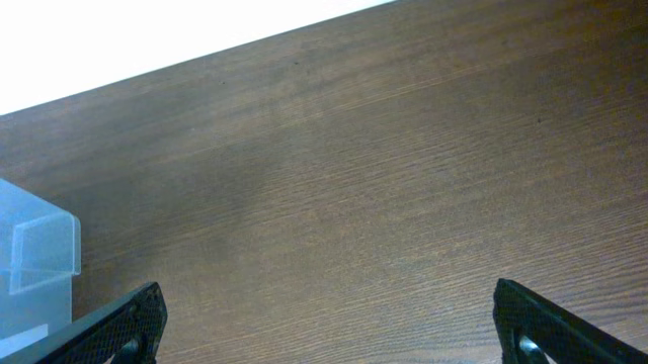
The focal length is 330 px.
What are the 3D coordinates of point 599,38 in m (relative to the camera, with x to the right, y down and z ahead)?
(0.323, -0.165, 0.377)

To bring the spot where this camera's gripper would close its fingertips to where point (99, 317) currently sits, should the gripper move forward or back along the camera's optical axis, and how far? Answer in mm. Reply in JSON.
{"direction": "back", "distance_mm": 24}

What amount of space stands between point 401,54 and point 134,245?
37.6 centimetres

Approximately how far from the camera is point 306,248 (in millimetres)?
322

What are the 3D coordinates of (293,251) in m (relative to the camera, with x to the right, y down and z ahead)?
(-0.027, 0.069, 0.323)

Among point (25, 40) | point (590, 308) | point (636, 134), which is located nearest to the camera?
point (590, 308)

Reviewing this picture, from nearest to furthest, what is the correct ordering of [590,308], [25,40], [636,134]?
[590,308] → [636,134] → [25,40]

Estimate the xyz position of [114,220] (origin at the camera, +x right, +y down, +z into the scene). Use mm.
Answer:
(-227, 44, 360)

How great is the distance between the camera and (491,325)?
27.7 centimetres

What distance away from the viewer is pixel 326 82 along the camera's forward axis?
0.398m

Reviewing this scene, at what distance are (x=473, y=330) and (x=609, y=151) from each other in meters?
0.227

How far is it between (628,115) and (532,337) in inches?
15.19

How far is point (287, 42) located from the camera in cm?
43.1

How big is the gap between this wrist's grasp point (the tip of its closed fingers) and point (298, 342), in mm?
225

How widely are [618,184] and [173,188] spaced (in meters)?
0.452

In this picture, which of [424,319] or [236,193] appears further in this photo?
[236,193]

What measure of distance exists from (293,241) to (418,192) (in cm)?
13.5

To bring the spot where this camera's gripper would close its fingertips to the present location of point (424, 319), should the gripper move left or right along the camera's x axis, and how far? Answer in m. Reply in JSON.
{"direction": "right", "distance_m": 0.091}

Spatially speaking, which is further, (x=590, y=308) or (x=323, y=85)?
(x=323, y=85)

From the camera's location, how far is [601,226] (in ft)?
0.975

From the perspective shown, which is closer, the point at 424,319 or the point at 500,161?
the point at 424,319

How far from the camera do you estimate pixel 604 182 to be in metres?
0.312

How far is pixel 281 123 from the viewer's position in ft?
1.256

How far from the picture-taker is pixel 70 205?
1.230 feet

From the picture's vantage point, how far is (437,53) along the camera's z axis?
396mm

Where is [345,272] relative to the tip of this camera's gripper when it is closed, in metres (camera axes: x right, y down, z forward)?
(0.023, 0.051, 0.214)

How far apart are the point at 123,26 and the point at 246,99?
0.536 feet
